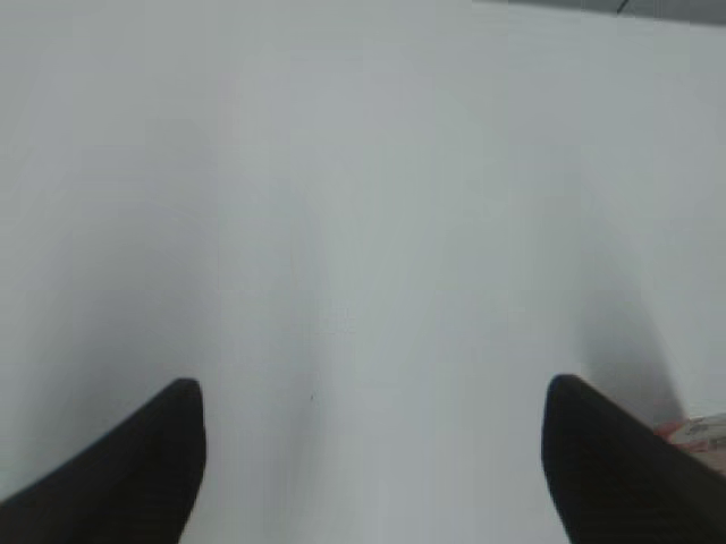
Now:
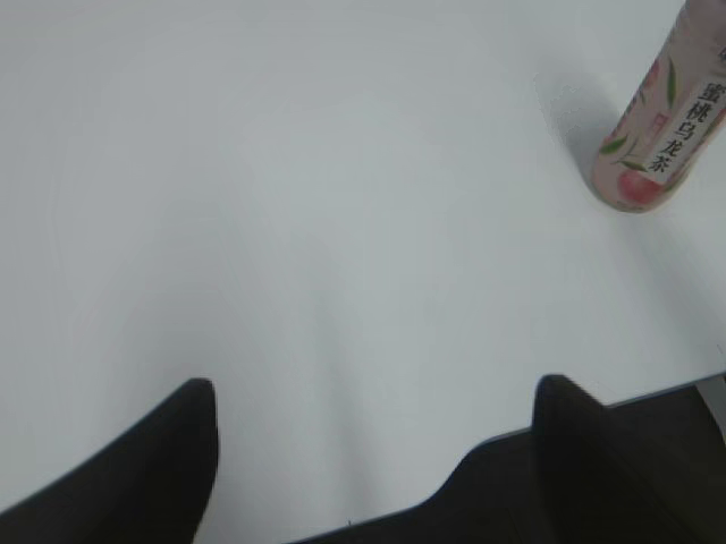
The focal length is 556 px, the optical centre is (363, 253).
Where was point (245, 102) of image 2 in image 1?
[175, 250]
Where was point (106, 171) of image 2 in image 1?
out of view
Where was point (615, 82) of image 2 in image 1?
[650, 308]
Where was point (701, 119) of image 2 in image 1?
out of view
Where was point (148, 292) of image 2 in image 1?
out of view
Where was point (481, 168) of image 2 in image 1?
[475, 418]
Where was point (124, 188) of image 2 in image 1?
out of view
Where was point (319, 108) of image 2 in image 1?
[276, 278]
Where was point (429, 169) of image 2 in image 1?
[407, 409]
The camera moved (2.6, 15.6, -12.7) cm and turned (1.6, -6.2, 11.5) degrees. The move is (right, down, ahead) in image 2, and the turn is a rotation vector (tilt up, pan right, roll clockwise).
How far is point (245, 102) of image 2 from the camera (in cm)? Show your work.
In image 1: (175, 250)
Lens distortion: small
With the camera's turn undone = (175, 250) rotated by (-1.6, 6.2, -11.5) degrees = (244, 296)
Disparity in y = 296 - 102 = 194 px
Pixels from centre = 296 - 253 = 43 px
Depth = (focal length * move down - pixels from centre * move ahead) / disparity = (556 * 15.6 - 43 * (-12.7)) / 194 = (8673.6 - (-546.1)) / 194 = 9219.7 / 194 = 47.5 cm
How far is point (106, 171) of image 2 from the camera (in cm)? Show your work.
In image 1: out of view, so can't triangulate
Depth by eye ~ 43.8 cm
